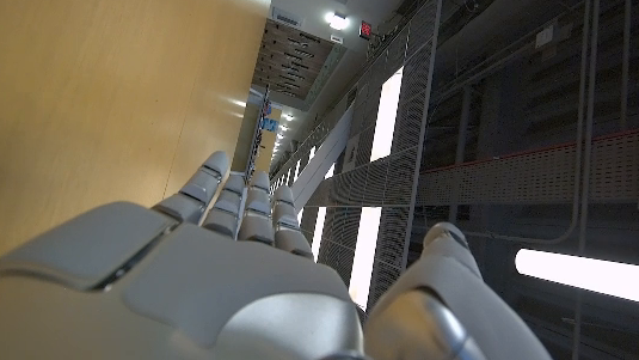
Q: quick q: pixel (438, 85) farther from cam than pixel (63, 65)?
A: Yes
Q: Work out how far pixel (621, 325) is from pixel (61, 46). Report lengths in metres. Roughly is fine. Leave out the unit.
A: 2.2
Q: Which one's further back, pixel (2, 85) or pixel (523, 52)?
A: pixel (523, 52)
